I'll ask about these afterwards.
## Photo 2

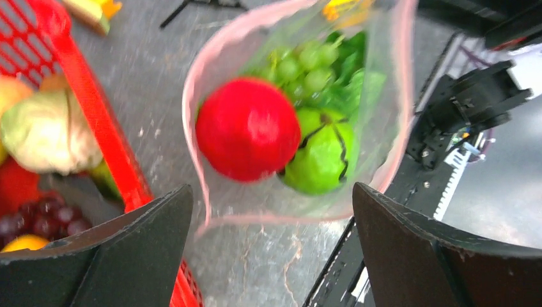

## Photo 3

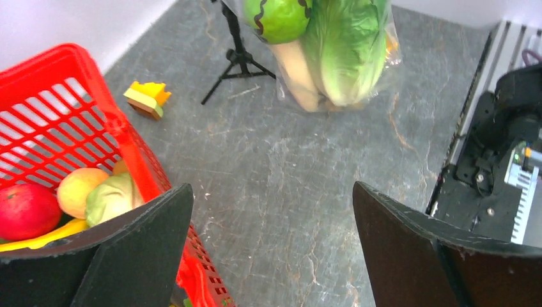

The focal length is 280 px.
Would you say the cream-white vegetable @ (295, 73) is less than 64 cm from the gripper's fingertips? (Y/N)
Y
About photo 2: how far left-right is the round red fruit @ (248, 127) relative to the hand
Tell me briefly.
1.5 cm left, roughly.
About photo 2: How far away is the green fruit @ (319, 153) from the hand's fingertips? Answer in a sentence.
The green fruit @ (319, 153) is 7.8 cm away.
